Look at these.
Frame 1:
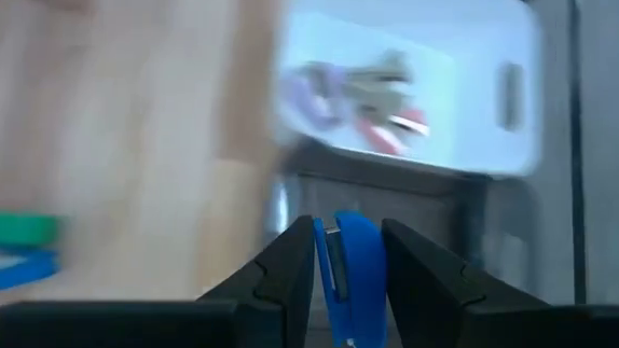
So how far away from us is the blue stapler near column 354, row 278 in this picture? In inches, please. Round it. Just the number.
4
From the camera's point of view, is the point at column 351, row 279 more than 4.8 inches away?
no
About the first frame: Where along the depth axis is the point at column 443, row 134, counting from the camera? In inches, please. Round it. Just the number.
13
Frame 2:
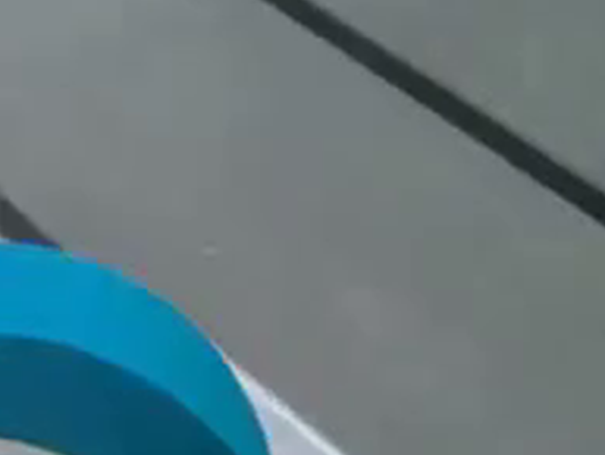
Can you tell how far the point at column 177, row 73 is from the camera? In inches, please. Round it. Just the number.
67
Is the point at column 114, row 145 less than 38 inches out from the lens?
no
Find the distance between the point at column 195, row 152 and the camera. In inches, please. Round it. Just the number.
62
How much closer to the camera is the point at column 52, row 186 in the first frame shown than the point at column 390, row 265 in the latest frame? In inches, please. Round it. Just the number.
51
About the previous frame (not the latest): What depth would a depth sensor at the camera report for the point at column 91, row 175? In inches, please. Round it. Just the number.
9
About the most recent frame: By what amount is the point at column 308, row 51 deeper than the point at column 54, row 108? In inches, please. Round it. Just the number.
11
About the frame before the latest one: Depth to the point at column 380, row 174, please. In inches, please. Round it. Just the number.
11
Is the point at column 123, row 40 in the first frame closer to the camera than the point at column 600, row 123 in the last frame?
yes
